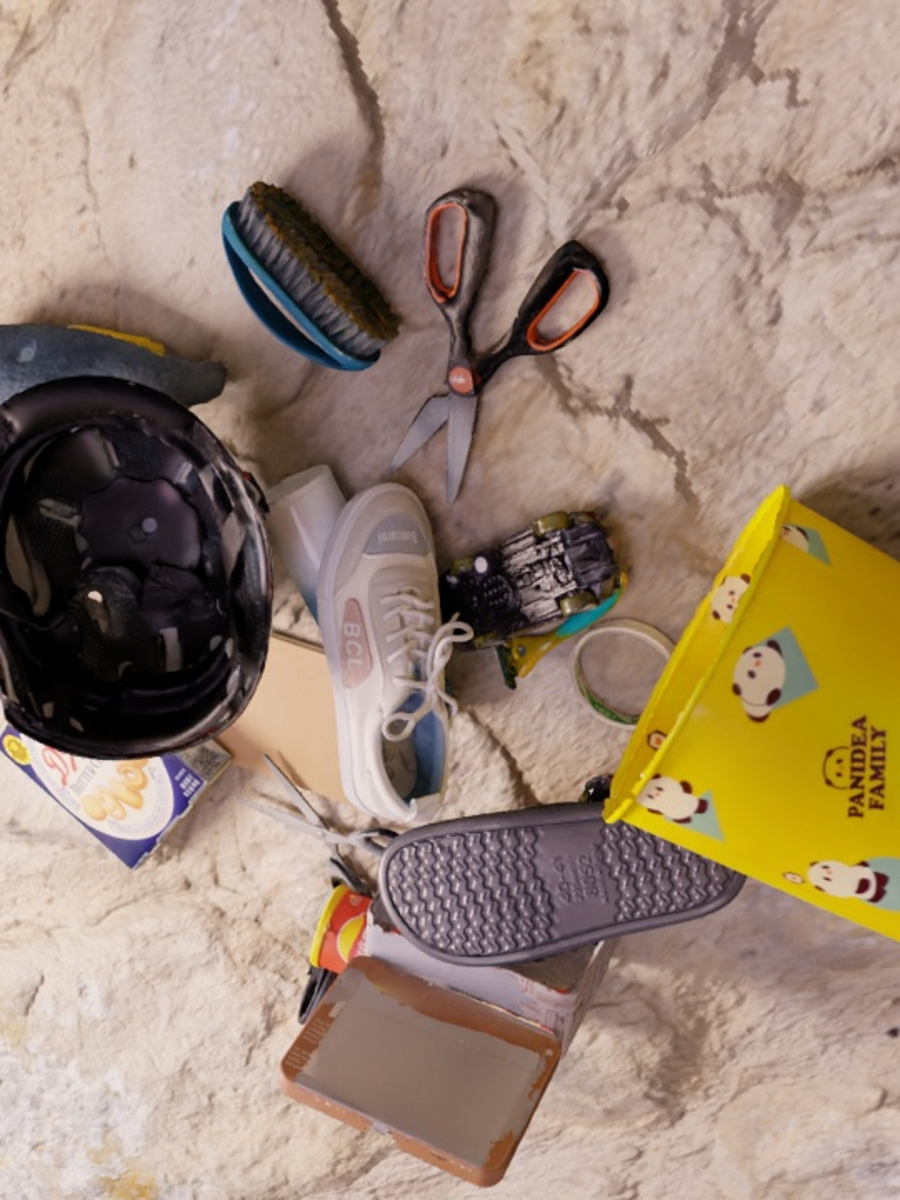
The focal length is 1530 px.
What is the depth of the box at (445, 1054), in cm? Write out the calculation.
Edge pixels: (311, 944), (559, 1063)
Real size parallel to the image plane ≈ 20.6 cm
Size in the image = √((559 − 311)² + (1063 − 944)²) = 275 px
Depth = focal length × real size / size in the image = 1530 × 20.6 / 275 = 114.6 cm
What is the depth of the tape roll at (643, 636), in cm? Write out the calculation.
Edge pixels: (644, 622), (596, 715)
Real size parallel to the image plane ≈ 7.4 cm
Size in the image = √((644 − 596)² + (715 − 622)²) = 105 px
Depth = focal length × real size / size in the image = 1530 × 7.4 / 105 = 107.8 cm
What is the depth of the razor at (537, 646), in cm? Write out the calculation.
Edge pixels: (502, 673), (625, 574)
Real size parallel to the image plane ≈ 11.2 cm
Size in the image = √((625 − 502)² + (673 − 574)²) = 158 px
Depth = focal length × real size / size in the image = 1530 × 11.2 / 158 = 108.5 cm
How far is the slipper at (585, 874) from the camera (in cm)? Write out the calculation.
Edge pixels: (397, 928), (737, 872)
Real size parallel to the image plane ≈ 25.3 cm
Size in the image = √((737 − 397)² + (928 − 872)²) = 345 px
Depth = focal length × real size / size in the image = 1530 × 25.3 / 345 = 112.2 cm
